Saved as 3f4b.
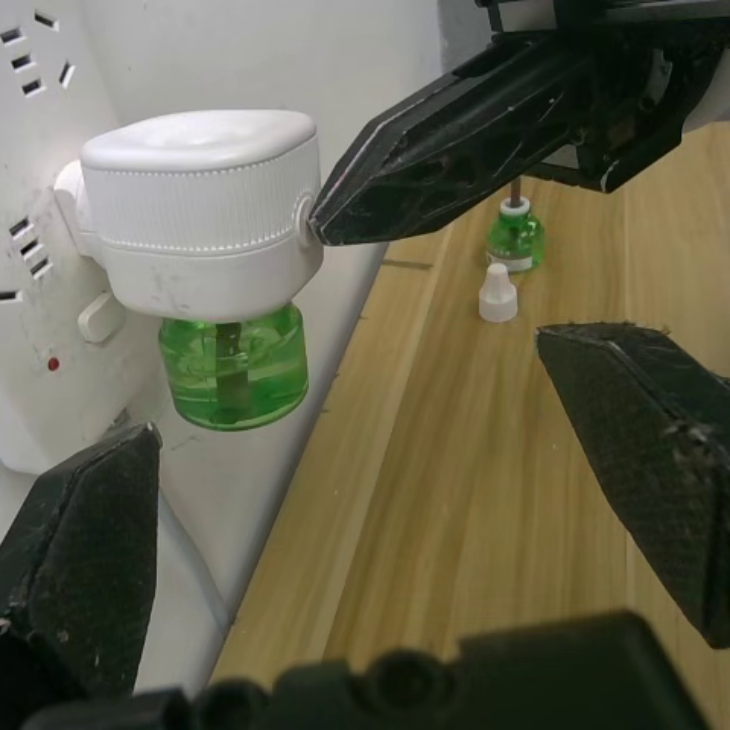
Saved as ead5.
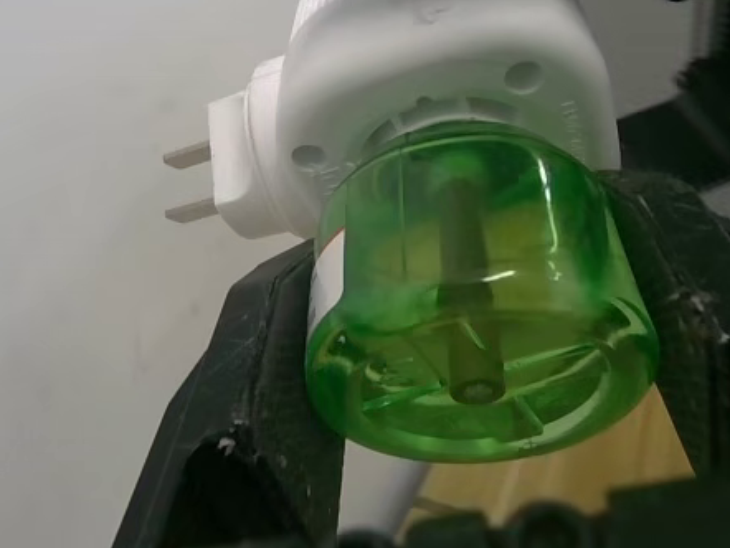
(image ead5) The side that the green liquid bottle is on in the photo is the right.
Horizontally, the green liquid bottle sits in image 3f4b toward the left.
